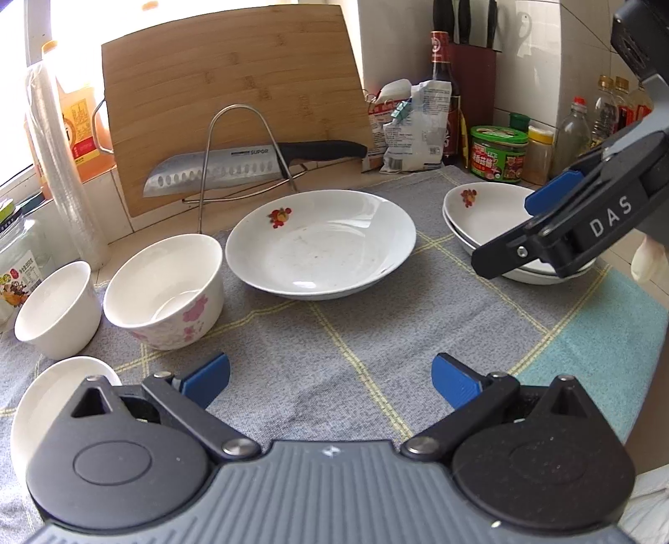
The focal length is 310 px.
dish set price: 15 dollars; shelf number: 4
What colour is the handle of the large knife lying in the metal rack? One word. Black
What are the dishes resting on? They are on a grey cloth with yellow stripes on a kitchen counter.
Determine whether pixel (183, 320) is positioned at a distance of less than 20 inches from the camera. Yep.
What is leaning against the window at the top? a wooden cutting board
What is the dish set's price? 15 dollars
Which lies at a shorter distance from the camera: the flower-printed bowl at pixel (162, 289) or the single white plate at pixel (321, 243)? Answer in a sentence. Weighing the flower-printed bowl at pixel (162, 289) against the single white plate at pixel (321, 243) for camera distance, the nearer is the flower-printed bowl.
